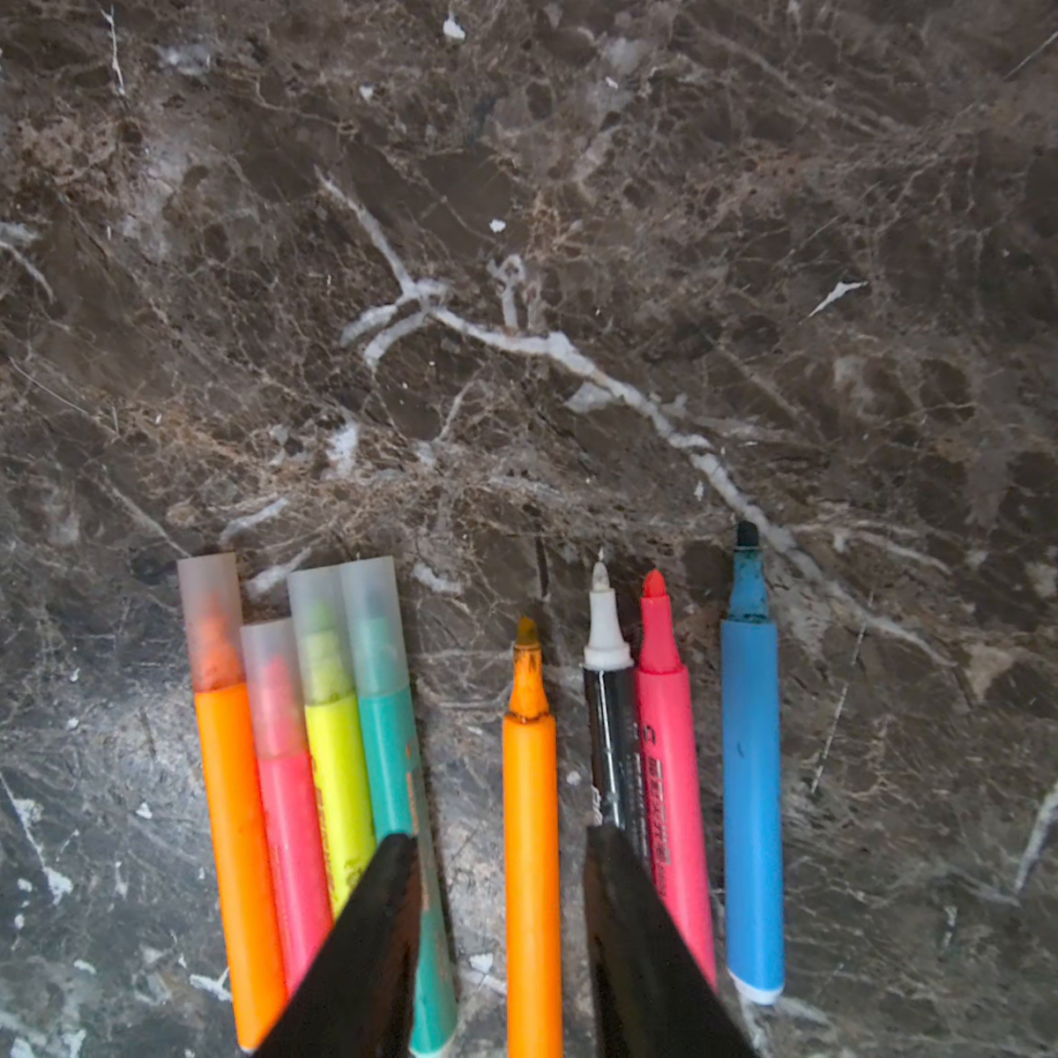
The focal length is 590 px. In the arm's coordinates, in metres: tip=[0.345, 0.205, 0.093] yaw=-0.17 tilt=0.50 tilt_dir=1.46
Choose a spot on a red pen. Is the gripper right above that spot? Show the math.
Red pen: pixel (665, 681)
Where the gripper would land: (510, 732)
Offset right in the image: about 0.042 m
Offset up in the image: about 0.014 m
Image right, in the arm's axes = (cos(yaw), sin(yaw)) = (cos(-0.17), sin(-0.17)) = (0.986, -0.169)
Image up, in the arm's axes = (-sin(yaw), cos(yaw)) = (0.169, 0.986)
Move = offset right * image right + offset up * image up = 0.042 * (0.986, -0.169) + 0.014 * (0.169, 0.986) = (0.044, 0.007) m
Target = tip + move = (0.345, 0.205) + (0.044, 0.007) = (0.389, 0.212) m
Length of the move = sqrt(0.044^2 + 0.007^2) = 0.045 m
Lined up (within 0.02 m)? 0.045 >= 0.02, so no
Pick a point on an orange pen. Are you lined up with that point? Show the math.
Orange pen: pixel (530, 725)
Where the gripper would land: (510, 732)
Offset right in the image: about 0.006 m
Offset up in the image: about 0.002 m
Image right, in the arm's axes = (cos(yaw), sin(yaw)) = (cos(-0.17), sin(-0.17)) = (0.986, -0.169)
Image up, in the arm's axes = (-sin(yaw), cos(yaw)) = (0.169, 0.986)
Move = offset right * image right + offset up * image up = 0.006 * (0.986, -0.169) + 0.002 * (0.169, 0.986) = (0.006, 0.001) m
Target = tip + move = (0.345, 0.205) + (0.006, 0.001) = (0.351, 0.206) m
Length of the move = sqrt(0.006^2 + 0.001^2) = 0.006 m
Lined up (within 0.02 m)? 0.006 < 0.02, so yes
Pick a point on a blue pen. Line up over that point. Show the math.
Blue pen: pixel (747, 629)
Where the gripper would land: (510, 732)
Offset right in the image: about 0.064 m
Offset up in the image: about 0.027 m
Image right, in the arm's axes = (cos(yaw), sin(yaw)) = (cos(-0.17), sin(-0.17)) = (0.986, -0.169)
Image up, in the arm's axes = (-sin(yaw), cos(yaw)) = (0.169, 0.986)
Move = offset right * image right + offset up * image up = 0.064 * (0.986, -0.169) + 0.027 * (0.169, 0.986) = (0.068, 0.016) m
Target = tip + move = (0.345, 0.205) + (0.068, 0.016) = (0.413, 0.221) m
Length of the move = sqrt(0.068^2 + 0.016^2) = 0.070 m
Lined up to begin with (within 0.02 m)? 0.070 >= 0.02, so no
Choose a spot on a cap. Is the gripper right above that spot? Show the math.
Cap: pixel (212, 611)
Where the gripper would land: (510, 732)
Offset right in the image: about -0.085 m
Offset up in the image: about 0.030 m
Image right, in the arm's axes = (cos(yaw), sin(yaw)) = (cos(-0.17), sin(-0.17)) = (0.986, -0.169)
Image up, in the arm's axes = (-sin(yaw), cos(yaw)) = (0.169, 0.986)
Move = offset right * image right + offset up * image up = -0.085 * (0.986, -0.169) + 0.030 * (0.169, 0.986) = (-0.079, 0.044) m
Target = tip + move = (0.345, 0.205) + (-0.079, 0.044) = (0.266, 0.249) m
Length of the move = sqrt((-0.079)^2 + 0.044^2) = 0.090 m
Lined up (within 0.02 m)? 0.090 >= 0.02, so no
